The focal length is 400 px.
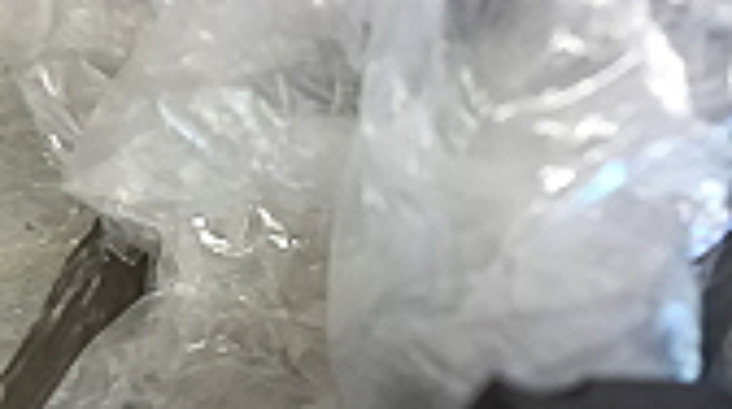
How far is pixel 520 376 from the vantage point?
0.379 ft

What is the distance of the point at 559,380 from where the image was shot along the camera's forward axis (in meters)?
0.11

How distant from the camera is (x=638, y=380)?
0.08m

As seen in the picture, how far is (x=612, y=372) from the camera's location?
0.11m
